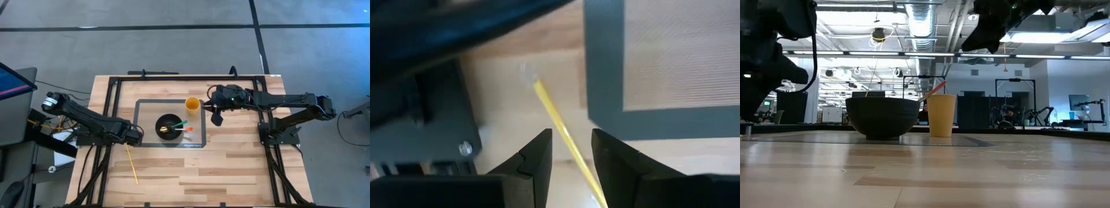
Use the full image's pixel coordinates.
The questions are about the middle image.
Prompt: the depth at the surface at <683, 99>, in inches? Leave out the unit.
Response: 5.4

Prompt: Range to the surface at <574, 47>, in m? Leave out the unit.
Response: 0.132

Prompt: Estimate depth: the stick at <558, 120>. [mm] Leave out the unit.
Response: 152

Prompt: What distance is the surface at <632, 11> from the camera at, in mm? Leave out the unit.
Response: 121

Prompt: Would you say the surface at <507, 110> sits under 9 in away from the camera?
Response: yes

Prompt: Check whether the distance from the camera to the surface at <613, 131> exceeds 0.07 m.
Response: yes

